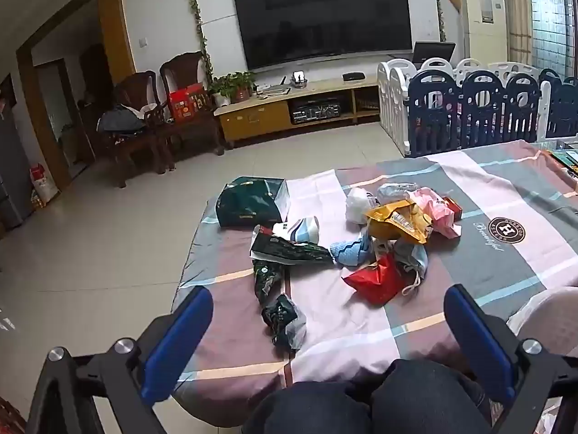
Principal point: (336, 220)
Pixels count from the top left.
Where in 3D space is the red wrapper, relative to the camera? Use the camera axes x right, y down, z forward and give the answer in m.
(0.071, 0.100, 0.396)
